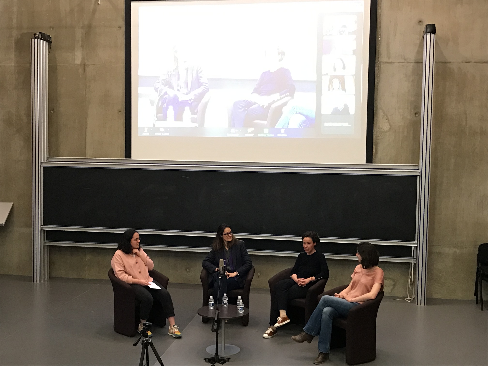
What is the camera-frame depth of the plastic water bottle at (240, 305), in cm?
456.6
